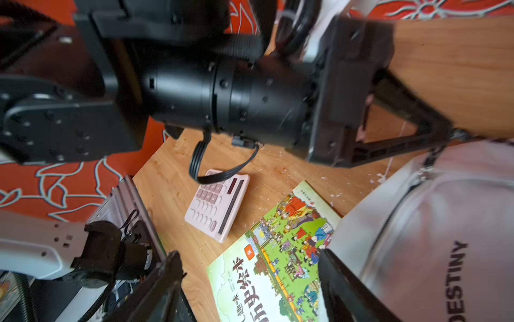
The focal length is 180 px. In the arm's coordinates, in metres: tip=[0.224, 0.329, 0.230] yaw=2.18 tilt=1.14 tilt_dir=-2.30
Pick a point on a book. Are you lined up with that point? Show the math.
Book: at (289, 236)
Where the gripper would land if lowered straight down: (316, 279)
Gap right in the picture ≈ -0.030 m
Gap up in the picture ≈ 0.055 m
Picture right, in the arm's axes = (cos(yaw), sin(yaw)) = (cos(2.18), sin(2.18)) = (-0.572, 0.820)
Picture up, in the arm's axes = (-sin(yaw), cos(yaw)) = (-0.820, -0.572)
Move = gap right · picture right + gap up · picture up = -0.030 · (-0.572, 0.820) + 0.055 · (-0.820, -0.572) = (-0.028, -0.056) m
Goal = tip + move = (0.224, 0.329) + (-0.028, -0.056) = (0.196, 0.273) m
Distance to move = √((-0.028)² + (-0.056)²) = 0.063 m
Lined up (within 0.02 m)? 0.063 ≥ 0.02, so no
